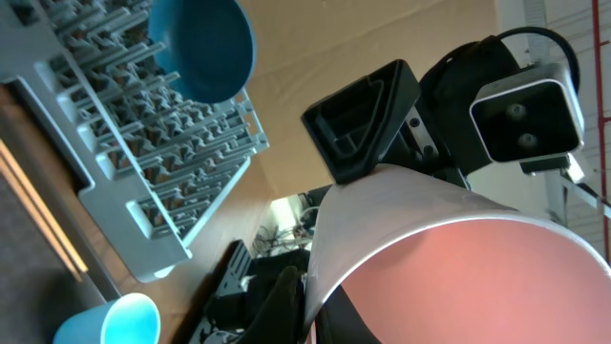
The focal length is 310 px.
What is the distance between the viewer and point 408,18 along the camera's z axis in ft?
2.733

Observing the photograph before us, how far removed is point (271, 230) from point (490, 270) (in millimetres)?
2971

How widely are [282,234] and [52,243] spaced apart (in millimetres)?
2899

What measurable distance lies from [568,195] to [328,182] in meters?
3.329

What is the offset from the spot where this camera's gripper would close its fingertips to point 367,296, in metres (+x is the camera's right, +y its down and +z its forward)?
(0.026, 0.018, 0.035)

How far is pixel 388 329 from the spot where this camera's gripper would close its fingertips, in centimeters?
5.1

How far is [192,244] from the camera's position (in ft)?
1.965

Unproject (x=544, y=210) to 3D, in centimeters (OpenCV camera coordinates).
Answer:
(260.4, 42.0, 337.4)

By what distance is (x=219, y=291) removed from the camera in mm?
593

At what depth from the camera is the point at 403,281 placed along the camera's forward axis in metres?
0.130

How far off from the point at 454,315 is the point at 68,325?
0.405 m

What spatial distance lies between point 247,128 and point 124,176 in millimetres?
460

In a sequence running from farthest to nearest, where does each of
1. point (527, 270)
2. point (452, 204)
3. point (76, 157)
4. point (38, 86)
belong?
point (76, 157)
point (38, 86)
point (527, 270)
point (452, 204)

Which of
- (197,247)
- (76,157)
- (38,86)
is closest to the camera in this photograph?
(38,86)

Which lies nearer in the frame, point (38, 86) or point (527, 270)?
point (527, 270)

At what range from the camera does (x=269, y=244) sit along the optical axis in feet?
9.448

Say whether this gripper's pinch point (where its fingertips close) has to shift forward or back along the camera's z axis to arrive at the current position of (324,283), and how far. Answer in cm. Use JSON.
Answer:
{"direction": "back", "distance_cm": 2.4}

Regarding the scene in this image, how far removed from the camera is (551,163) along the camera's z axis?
163 millimetres

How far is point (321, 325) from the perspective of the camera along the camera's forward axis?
0.214 feet

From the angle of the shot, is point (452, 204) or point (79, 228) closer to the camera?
point (452, 204)

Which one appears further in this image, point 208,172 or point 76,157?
point 208,172

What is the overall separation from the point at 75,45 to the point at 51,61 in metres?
0.145

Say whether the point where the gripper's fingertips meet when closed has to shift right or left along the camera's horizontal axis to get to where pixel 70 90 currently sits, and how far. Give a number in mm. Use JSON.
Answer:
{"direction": "left", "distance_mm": 277}

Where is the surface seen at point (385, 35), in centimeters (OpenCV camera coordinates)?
(21.5, -37.9, 85.6)

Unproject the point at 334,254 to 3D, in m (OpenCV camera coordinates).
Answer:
(0.006, 0.020, 0.075)

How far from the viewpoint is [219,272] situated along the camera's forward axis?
0.653 m

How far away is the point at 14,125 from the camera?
36.0 centimetres
